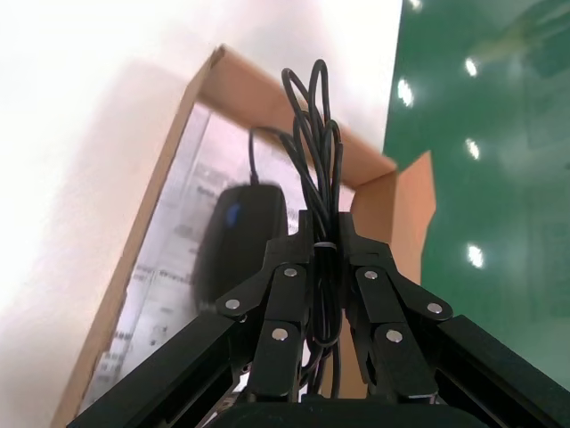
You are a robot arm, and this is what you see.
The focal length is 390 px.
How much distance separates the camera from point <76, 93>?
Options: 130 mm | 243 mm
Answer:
243 mm
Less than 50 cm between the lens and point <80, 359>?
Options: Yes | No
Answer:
Yes
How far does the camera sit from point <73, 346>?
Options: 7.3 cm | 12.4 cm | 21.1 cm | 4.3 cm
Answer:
21.1 cm
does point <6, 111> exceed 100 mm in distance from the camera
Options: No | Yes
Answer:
Yes
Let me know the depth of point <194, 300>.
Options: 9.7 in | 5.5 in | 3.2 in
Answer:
9.7 in
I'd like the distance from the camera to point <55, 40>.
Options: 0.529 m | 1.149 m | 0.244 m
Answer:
0.244 m
